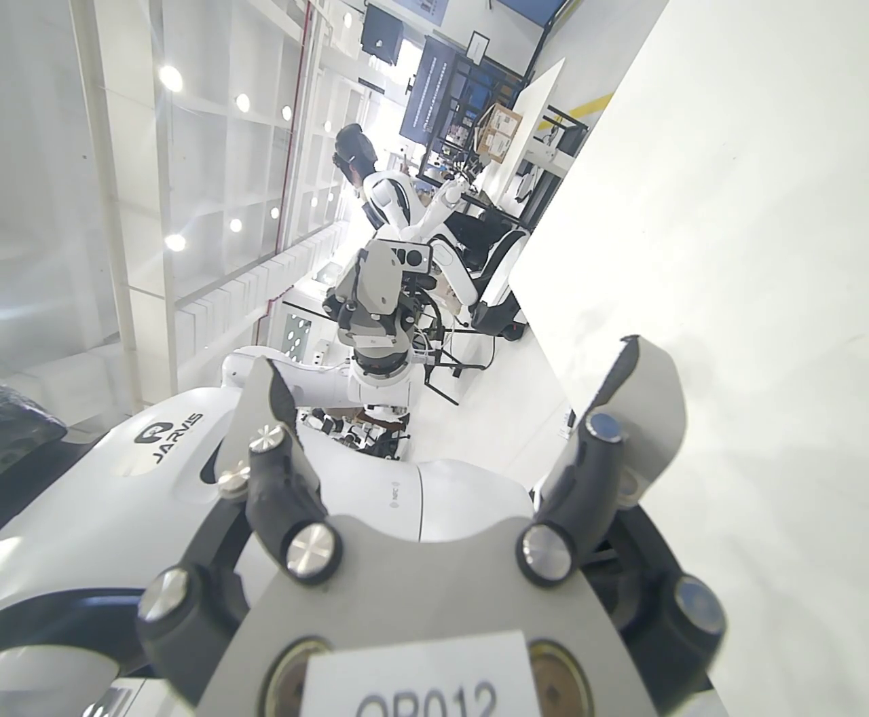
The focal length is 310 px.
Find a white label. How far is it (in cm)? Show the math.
Pixel: (481, 675)
Endpoints: (306, 673), (531, 673)
Apparent size = 531 - 306 = 225 px
Physical size ≈ 3.3 cm
Distance = focal length * physical size / apparent size = 310 * 3.3 / 225 = 4.5 cm
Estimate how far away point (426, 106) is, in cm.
348.3
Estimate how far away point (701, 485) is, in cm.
20.9
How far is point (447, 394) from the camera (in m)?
3.523
